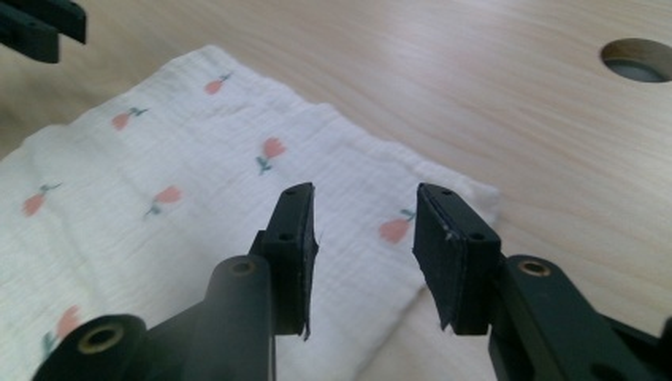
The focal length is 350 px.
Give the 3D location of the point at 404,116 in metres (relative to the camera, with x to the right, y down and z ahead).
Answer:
(0.047, -0.049, 0.232)

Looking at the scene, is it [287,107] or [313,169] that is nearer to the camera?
[313,169]

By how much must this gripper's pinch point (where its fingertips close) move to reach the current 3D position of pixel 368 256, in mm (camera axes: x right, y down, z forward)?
(8, 28, 66)

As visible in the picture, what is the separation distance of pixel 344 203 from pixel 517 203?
0.308 feet

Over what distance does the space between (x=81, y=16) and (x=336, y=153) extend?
20.9 centimetres

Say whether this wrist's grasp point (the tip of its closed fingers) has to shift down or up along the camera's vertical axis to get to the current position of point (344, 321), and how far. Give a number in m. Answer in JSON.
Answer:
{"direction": "down", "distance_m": 0.055}

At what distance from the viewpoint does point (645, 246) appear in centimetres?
16.4

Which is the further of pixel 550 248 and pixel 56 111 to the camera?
pixel 56 111

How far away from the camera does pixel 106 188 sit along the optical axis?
8.99 inches

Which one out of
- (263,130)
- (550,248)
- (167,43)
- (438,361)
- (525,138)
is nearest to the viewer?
(438,361)

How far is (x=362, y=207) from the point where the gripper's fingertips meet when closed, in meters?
0.08

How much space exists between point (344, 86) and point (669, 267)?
21.0 cm

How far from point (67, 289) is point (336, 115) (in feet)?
0.62

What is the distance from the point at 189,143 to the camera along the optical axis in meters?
0.24

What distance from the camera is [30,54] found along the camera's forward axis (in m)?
0.21

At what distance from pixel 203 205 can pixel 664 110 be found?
0.29 m

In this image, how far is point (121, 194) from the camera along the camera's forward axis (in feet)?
0.73

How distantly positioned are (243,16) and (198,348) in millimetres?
354

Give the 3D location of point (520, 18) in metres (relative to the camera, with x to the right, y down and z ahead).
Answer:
(0.152, -0.141, 0.280)

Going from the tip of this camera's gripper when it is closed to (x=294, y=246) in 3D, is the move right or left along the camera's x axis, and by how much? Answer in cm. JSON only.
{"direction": "left", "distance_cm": 1.8}

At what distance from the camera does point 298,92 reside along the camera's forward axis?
260 millimetres

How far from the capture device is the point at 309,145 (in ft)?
0.75

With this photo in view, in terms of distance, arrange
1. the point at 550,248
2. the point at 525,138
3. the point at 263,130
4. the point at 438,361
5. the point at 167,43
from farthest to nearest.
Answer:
the point at 167,43
the point at 263,130
the point at 525,138
the point at 550,248
the point at 438,361

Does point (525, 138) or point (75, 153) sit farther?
point (75, 153)

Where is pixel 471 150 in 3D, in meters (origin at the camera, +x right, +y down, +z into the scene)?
(0.083, -0.024, 0.210)

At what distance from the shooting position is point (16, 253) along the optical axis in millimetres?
206

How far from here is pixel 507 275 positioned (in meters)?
0.07
